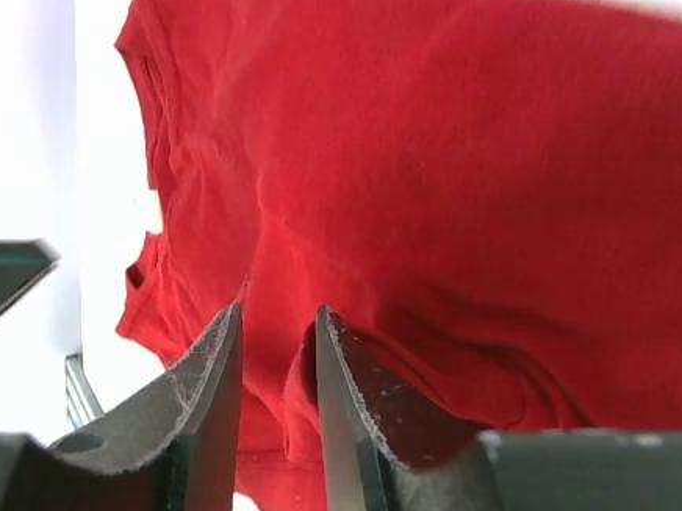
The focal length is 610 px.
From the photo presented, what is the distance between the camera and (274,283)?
21.6cm

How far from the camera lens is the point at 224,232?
0.256 metres

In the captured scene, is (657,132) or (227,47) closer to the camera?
(657,132)

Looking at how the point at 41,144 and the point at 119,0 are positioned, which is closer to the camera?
the point at 119,0

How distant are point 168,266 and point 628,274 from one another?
0.811 ft

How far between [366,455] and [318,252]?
0.112 metres

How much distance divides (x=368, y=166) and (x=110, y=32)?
0.269 metres

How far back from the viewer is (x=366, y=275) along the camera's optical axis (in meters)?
0.170

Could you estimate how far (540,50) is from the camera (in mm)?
133

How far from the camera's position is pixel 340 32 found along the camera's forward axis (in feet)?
0.580

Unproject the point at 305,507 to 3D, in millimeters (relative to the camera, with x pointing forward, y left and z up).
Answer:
(236, 14, -96)

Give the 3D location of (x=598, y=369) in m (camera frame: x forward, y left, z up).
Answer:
(0.138, -0.056, -0.025)

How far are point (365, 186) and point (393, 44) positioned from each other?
0.126ft

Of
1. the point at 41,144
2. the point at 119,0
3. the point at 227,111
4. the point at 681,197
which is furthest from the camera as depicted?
the point at 41,144

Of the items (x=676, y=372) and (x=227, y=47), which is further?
(x=227, y=47)

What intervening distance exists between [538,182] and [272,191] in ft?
0.283

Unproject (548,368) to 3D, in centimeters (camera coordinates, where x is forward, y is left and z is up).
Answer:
(14.7, -4.8, -2.6)

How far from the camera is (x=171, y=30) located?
27.4 cm

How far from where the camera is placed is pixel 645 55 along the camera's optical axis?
0.386 feet

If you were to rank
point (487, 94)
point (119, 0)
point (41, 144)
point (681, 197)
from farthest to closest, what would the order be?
point (41, 144)
point (119, 0)
point (487, 94)
point (681, 197)

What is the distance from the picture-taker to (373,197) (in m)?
0.168

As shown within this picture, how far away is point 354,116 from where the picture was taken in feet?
0.564

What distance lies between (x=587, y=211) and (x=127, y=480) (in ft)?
0.368
